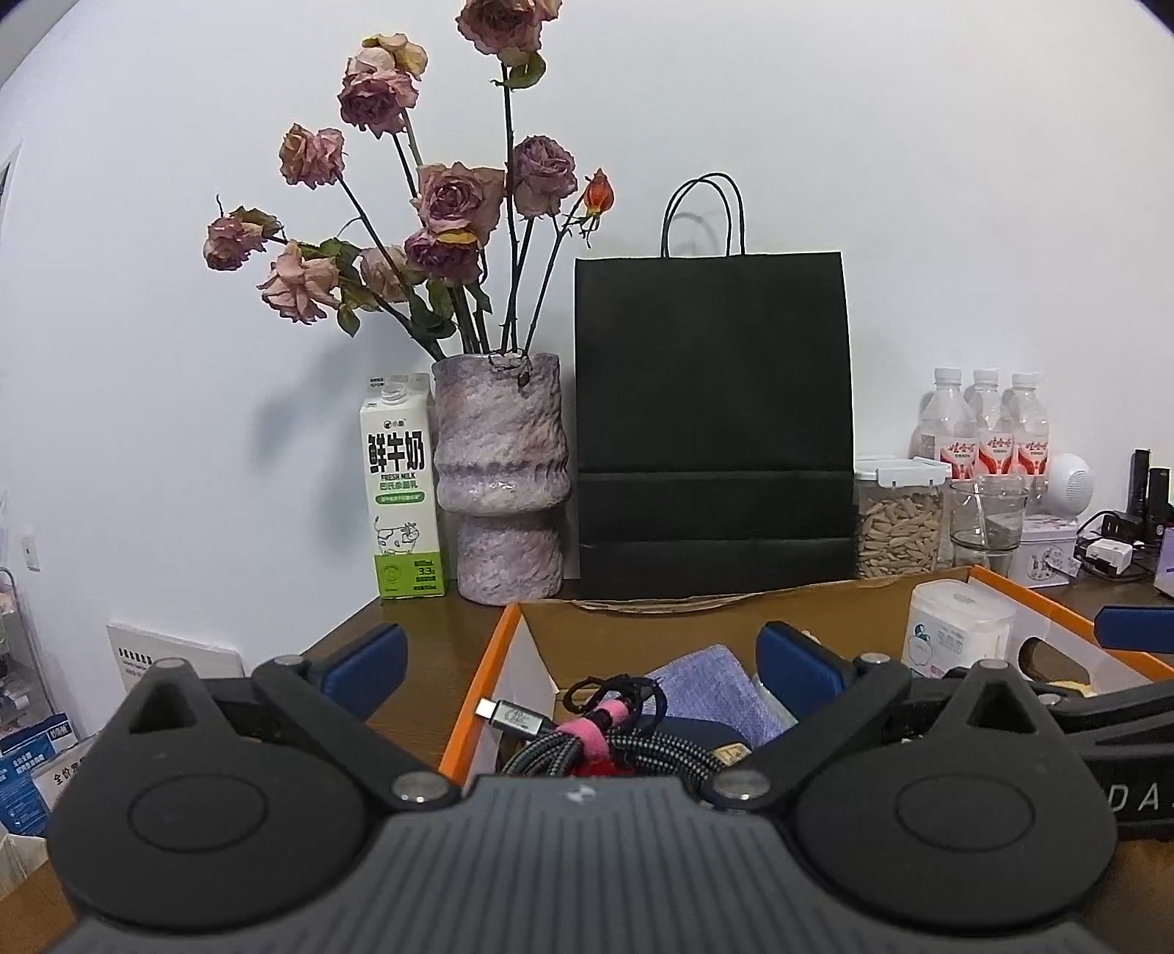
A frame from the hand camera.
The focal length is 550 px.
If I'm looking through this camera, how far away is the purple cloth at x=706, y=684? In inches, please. 11.6 inches
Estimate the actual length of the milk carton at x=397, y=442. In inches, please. 9.2 inches
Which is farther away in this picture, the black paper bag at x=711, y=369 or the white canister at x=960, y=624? the black paper bag
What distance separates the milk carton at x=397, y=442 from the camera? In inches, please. 20.9 inches
